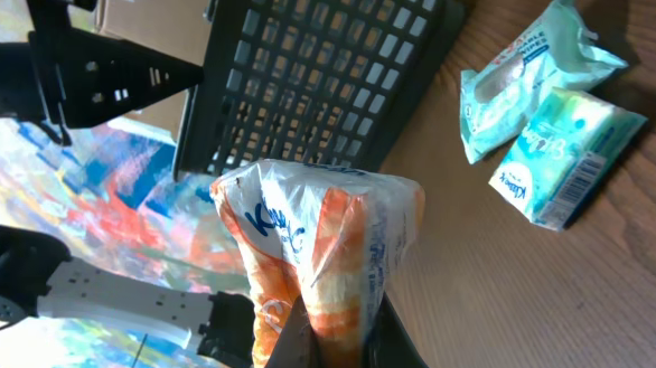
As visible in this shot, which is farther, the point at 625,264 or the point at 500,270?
the point at 500,270

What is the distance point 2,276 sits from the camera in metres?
0.416

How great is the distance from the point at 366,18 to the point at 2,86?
0.342m

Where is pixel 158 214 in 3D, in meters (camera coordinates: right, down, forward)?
(-0.508, 0.091, 1.085)

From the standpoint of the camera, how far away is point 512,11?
347mm

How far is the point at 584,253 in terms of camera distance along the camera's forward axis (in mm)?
198

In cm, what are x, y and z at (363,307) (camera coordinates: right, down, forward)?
(0.7, 2.5, 7.3)

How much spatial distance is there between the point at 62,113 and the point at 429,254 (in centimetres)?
31.6

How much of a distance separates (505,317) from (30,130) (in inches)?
45.75

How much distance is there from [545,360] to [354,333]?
18.3cm

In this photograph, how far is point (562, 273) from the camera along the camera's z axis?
0.206m

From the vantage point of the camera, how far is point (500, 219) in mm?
269

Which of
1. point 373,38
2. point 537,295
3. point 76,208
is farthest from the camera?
point 76,208

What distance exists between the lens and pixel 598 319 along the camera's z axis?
180 mm

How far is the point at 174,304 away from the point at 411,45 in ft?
1.493

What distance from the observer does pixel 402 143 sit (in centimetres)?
49.6

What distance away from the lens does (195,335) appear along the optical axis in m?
0.471

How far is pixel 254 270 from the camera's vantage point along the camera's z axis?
0.099 meters

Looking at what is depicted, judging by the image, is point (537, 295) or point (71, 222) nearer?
point (537, 295)

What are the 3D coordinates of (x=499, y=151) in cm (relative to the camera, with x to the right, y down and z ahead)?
(14.1, -2.6, 29.6)

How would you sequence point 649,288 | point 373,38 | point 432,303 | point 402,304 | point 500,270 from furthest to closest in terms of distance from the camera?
point 373,38 → point 402,304 → point 432,303 → point 500,270 → point 649,288

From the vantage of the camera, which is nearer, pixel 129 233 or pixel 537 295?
pixel 537 295

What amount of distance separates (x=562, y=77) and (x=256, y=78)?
12.82 inches
